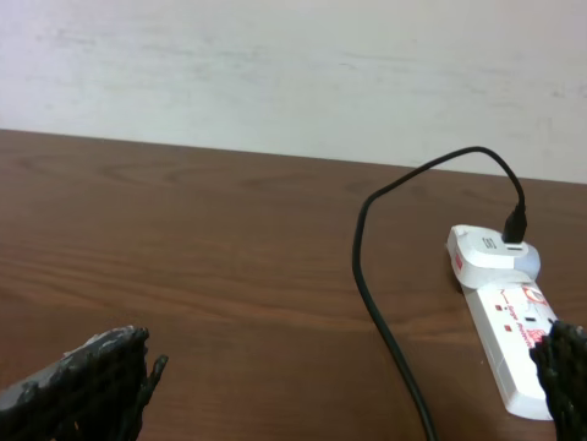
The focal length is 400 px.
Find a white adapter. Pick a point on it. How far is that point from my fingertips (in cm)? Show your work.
Where the fingertips would meet: pixel (334, 364), depth: about 9.5 cm
White adapter: pixel (494, 265), depth: about 32.9 cm
Forward = object depth - fingertip depth = 32.9 - 9.5 = 23.4 cm
Right of the fingertips: about 13.3 cm
Down from the fingertips: about 0.4 cm
Straight-line distance = sqrt(forward^2 + right^2 + down^2) = sqrt(23.4^2 + 13.3^2 + 0.4^2) = 26.9 cm
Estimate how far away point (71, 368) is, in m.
0.071
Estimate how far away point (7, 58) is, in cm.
55.2
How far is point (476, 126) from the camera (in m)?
0.570
